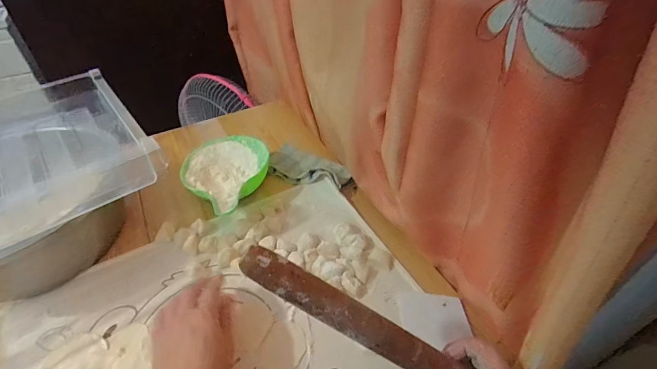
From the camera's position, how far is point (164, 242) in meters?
0.54

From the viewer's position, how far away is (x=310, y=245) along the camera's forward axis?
523 mm

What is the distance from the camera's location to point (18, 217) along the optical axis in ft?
1.42

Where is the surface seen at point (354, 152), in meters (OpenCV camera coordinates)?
(0.042, -0.051, 0.573)

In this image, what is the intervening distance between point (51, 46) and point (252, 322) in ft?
3.02

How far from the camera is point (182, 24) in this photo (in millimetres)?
990

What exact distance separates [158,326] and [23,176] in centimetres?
30.5

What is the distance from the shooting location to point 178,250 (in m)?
0.53

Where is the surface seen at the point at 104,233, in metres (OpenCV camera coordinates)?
(-0.330, 0.072, 0.527)

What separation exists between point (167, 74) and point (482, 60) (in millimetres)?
1009

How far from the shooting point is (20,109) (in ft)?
4.96

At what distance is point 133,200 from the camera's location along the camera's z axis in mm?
622

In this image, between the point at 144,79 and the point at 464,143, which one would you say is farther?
the point at 144,79

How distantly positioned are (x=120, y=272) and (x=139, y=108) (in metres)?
0.71

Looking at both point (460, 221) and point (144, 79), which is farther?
point (144, 79)

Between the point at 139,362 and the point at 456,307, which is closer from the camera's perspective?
the point at 139,362

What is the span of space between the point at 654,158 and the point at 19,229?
1.916 ft

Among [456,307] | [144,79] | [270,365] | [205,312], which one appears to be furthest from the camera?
[144,79]

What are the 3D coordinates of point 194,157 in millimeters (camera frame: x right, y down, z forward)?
(-234, -48, 623)

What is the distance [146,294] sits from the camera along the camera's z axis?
0.49 meters

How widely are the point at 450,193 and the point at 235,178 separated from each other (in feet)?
1.25

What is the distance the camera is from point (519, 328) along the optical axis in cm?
36.2

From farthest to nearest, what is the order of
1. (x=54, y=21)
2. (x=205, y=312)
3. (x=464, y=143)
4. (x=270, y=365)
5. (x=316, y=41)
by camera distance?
(x=54, y=21) > (x=316, y=41) > (x=270, y=365) > (x=205, y=312) > (x=464, y=143)
